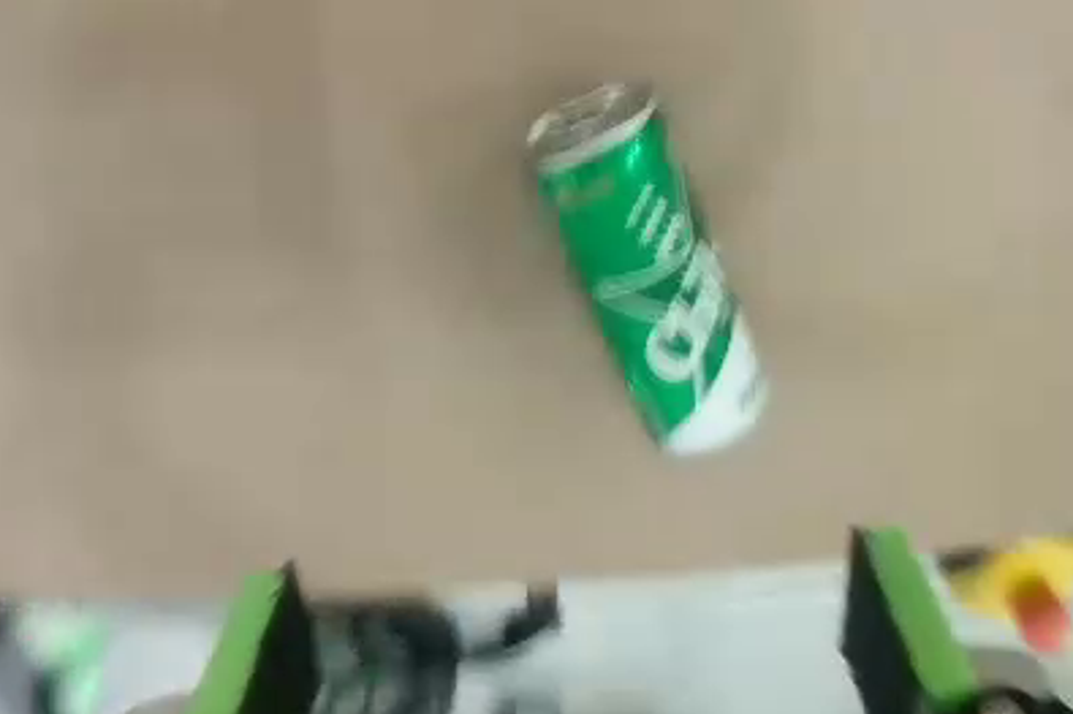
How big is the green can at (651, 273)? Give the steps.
Physical span ~ 14.2 cm
Opposite edges: (578, 95), (723, 447)
Span in the image = sqrt((723 - 578)**2 + (447 - 95)**2) = 381 px
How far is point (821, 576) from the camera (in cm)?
65.6
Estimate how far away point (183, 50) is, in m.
0.339
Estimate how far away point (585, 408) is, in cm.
41.7
